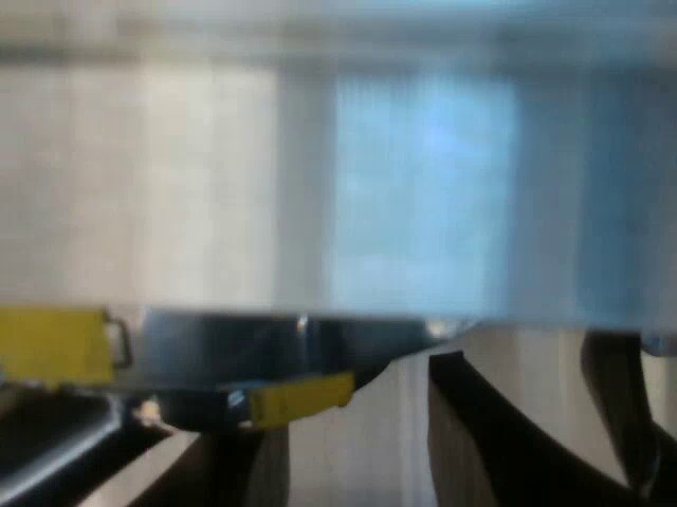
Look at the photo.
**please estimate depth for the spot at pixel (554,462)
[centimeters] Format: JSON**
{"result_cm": 7.3}

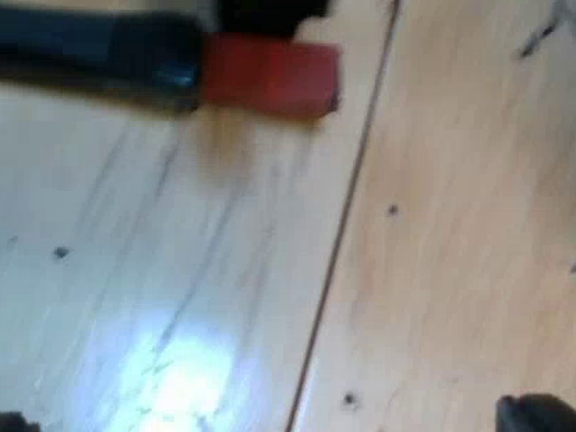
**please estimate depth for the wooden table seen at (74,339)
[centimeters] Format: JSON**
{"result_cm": 26.5}

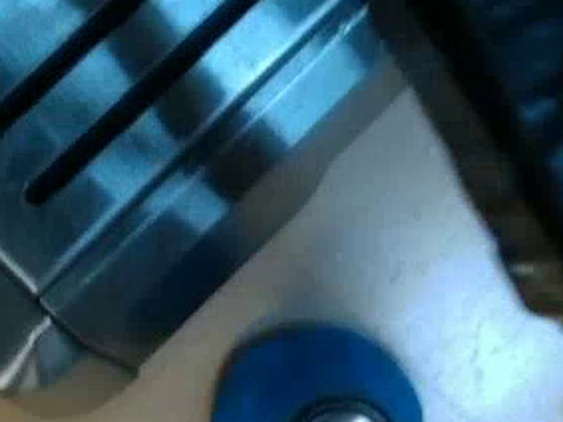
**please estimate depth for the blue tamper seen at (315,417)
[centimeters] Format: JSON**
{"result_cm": 22.4}

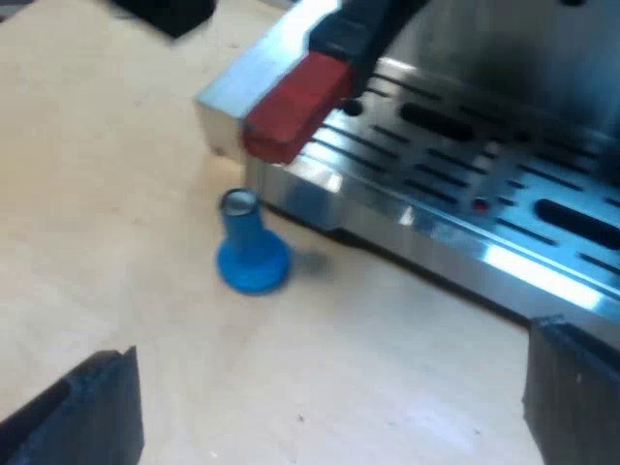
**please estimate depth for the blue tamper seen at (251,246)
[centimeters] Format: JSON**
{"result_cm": 36.8}

